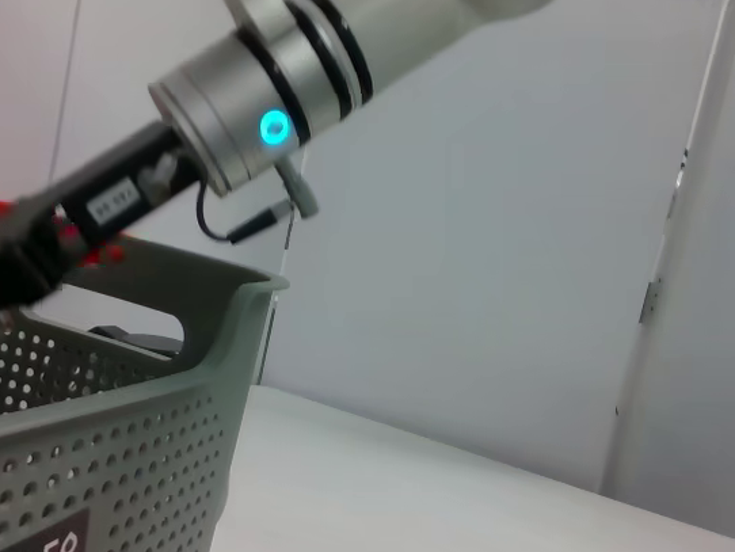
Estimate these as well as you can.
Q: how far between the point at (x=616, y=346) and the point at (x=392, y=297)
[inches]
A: 9.6
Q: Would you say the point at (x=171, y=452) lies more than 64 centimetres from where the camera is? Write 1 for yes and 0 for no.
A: 0
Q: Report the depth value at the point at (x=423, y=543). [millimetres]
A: 620
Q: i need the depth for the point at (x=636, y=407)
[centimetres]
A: 87.4
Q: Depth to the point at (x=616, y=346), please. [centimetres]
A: 87.6
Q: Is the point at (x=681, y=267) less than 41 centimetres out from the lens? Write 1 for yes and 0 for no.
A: 0
